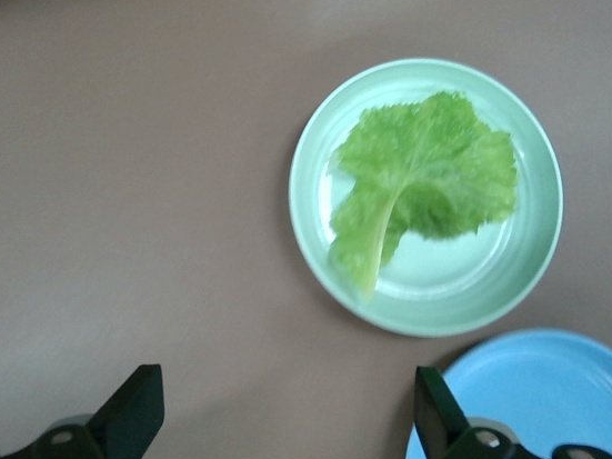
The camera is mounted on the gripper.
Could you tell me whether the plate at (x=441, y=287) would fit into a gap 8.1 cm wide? no
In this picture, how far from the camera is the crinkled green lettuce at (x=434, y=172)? Roughly 30.8 cm.
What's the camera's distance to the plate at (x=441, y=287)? Close to 31.6 cm.
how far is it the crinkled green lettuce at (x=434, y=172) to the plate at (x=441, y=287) 8.4 cm
